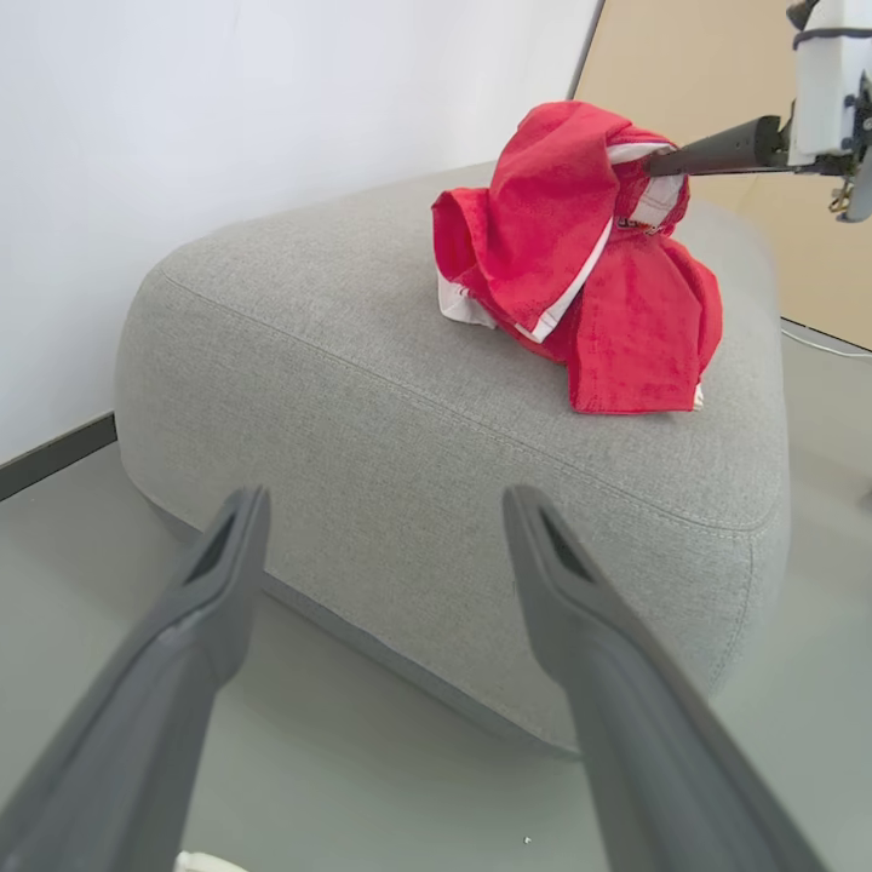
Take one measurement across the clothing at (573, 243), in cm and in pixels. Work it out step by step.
Real span ≈ 20.8 cm
Opposite edges: (563, 101), (587, 412)
Span in pixels = √((587 - 563)² + (412 - 101)²) = 312 px
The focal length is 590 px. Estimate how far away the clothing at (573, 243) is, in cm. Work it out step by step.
Distance = focal length × real span / span in pixels = 590 × 20.8 / 312 = 39.3 cm
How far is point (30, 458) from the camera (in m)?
0.712
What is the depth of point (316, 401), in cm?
43.9
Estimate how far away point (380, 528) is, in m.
0.445
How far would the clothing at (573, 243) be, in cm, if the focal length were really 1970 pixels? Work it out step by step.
Distance = focal length × real span / span in pixels = 1970 × 20.8 / 312 = 131.3 cm
